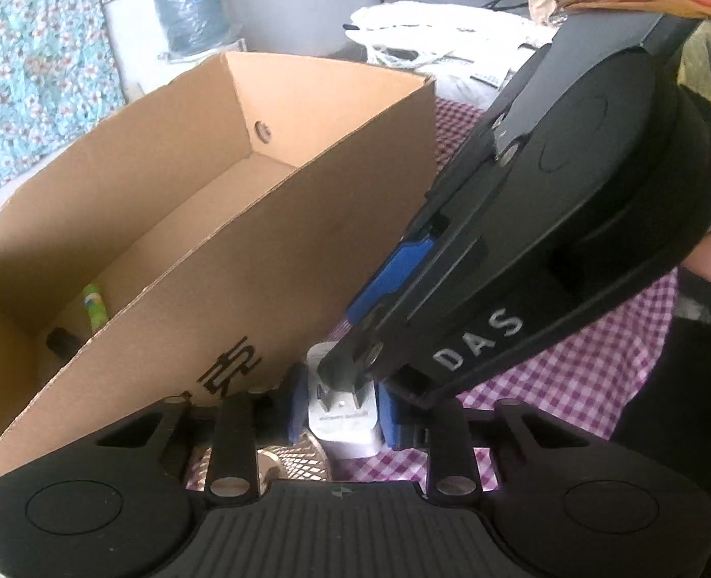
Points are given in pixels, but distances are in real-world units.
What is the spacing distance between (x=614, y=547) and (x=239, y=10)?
1674 millimetres

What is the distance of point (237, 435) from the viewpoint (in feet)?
0.255

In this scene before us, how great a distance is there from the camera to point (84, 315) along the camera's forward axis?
23.8cm

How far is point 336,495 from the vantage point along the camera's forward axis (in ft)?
0.199

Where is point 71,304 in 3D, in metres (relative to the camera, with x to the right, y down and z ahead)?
(-0.230, 0.013, 0.245)

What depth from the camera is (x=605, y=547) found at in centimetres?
3.9

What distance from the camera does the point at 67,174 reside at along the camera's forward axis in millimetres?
202

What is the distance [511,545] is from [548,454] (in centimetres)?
2.6

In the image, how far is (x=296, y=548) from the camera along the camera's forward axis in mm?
46

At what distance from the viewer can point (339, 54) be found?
1618 millimetres

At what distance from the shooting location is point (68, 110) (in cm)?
90.5

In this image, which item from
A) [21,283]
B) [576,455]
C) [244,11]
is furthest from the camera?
[244,11]

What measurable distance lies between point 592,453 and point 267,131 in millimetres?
321

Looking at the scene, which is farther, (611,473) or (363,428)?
(363,428)

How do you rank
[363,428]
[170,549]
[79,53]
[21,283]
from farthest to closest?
[79,53], [21,283], [363,428], [170,549]

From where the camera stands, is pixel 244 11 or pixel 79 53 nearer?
pixel 79 53

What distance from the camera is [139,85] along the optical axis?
3.446 ft

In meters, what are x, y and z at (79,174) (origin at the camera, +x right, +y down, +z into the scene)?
(-0.197, -0.082, 0.210)

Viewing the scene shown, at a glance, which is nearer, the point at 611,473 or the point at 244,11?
the point at 611,473

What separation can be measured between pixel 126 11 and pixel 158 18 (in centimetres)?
12.9

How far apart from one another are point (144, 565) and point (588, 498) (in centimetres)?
7.2

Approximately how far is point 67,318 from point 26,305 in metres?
0.038

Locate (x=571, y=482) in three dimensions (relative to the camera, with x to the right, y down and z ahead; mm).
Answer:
(40, 35, 55)
